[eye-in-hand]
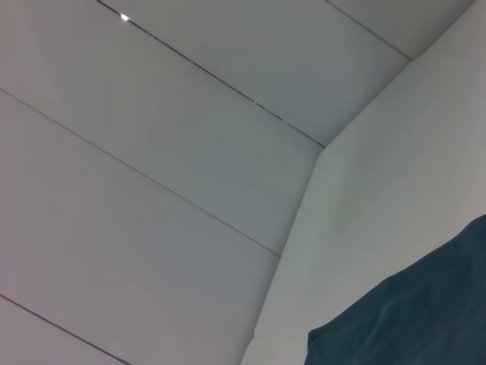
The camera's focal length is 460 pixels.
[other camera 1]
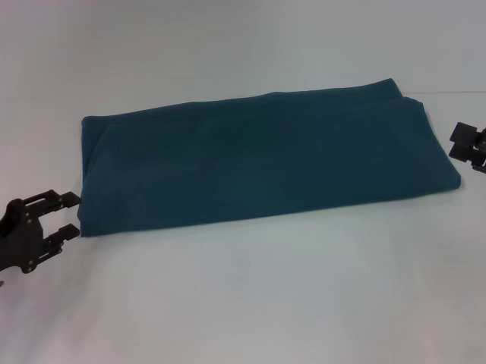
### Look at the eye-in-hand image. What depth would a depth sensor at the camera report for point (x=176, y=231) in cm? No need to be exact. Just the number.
105

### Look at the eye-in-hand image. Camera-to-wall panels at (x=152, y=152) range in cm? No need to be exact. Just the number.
111

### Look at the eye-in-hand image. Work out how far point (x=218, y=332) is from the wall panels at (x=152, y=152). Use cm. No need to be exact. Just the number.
45

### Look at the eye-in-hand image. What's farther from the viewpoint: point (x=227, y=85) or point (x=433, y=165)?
point (x=227, y=85)

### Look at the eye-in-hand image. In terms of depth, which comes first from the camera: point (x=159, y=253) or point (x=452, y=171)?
point (x=452, y=171)

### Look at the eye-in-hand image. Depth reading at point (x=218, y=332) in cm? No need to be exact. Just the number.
99

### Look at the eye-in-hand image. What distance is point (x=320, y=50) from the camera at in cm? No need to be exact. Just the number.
108

